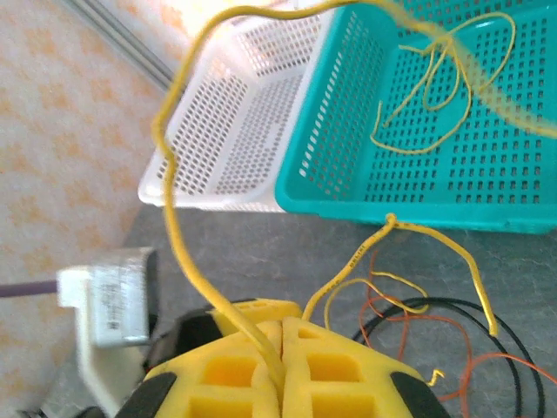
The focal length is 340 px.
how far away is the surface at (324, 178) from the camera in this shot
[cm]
~38.0 cm
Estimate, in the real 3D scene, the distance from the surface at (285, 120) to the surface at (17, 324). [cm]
~59.5 cm
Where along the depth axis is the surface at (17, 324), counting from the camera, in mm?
~604 mm
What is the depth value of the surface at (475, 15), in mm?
~419 mm
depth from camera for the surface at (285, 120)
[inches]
~21.9 in
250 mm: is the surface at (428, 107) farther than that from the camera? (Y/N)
Y
